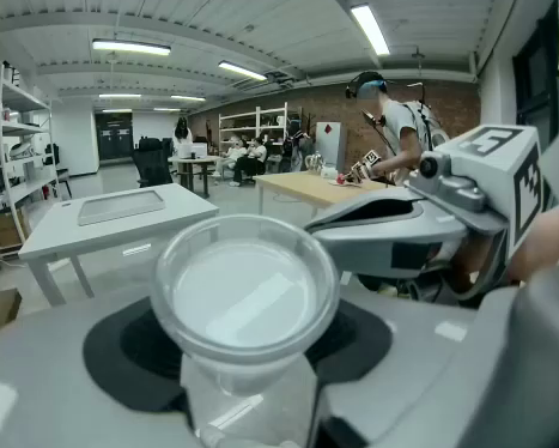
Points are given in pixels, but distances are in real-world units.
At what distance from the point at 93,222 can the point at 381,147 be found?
10.968 feet

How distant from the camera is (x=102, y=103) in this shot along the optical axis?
2.86 meters

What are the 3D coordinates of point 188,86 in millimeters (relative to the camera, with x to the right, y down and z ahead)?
(-2093, -3277, 3180)

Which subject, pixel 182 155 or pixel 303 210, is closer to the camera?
pixel 182 155

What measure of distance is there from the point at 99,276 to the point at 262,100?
4282 mm

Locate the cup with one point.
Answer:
(245, 290)

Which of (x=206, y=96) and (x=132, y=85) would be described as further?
(x=206, y=96)

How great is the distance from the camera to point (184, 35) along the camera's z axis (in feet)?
3.74

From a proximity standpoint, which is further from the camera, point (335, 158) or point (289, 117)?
point (289, 117)

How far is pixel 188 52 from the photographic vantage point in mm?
1690

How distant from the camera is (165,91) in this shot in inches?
125.49

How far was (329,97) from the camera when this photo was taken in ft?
9.04

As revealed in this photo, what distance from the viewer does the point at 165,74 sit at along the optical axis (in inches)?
82.79

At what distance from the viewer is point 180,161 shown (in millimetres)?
1804

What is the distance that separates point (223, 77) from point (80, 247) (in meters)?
4.11

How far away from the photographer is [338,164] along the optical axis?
2754mm

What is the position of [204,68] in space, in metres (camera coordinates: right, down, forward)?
(-1.284, -2.826, 2.354)

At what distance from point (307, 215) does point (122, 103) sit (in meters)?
5.71
